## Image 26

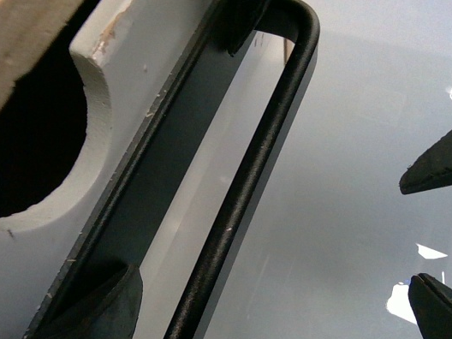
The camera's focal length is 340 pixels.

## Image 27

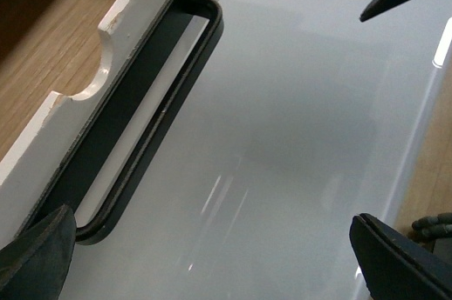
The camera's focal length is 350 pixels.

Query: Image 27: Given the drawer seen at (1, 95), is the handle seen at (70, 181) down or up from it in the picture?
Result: down
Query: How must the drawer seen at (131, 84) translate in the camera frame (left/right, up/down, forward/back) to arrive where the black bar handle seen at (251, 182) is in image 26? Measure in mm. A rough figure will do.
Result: right by 30, down by 24, forward by 6
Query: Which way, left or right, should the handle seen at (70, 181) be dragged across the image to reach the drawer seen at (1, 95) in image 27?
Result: left
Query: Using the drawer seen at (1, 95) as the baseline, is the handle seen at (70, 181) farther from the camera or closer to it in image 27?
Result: closer
